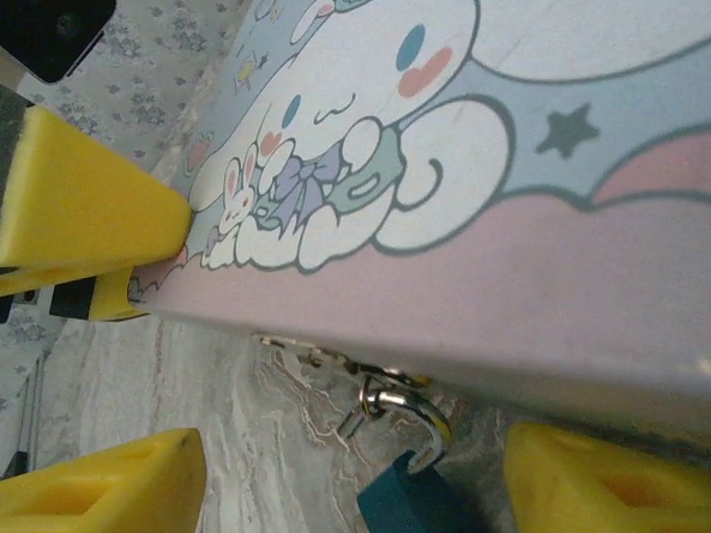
- Give the depth of the table at (264,438) relative to the camera.
- ~18.6 centimeters.
- What's the distance from my viewpoint to the tin at (540,140)?
- ~4.5 centimeters.
- Work out how far the surface at (98,426) is from the camera's viewpoint.
- ~33.9 centimeters.
